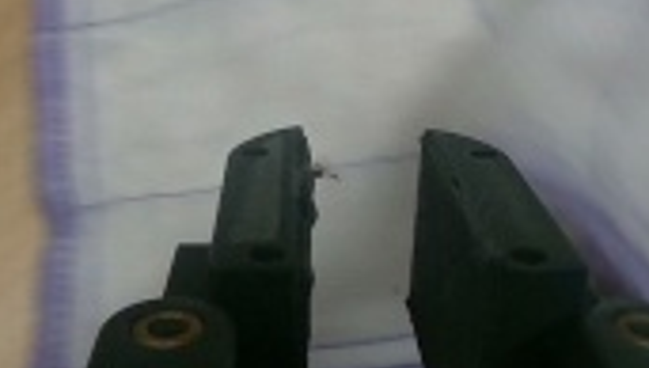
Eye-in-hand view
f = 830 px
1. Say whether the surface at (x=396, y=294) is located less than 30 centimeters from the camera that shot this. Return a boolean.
True
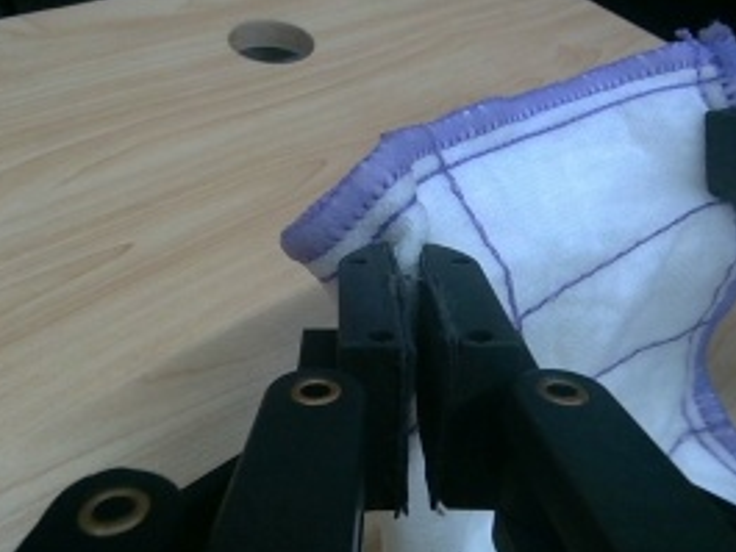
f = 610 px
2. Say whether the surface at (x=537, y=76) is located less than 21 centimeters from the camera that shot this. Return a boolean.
False
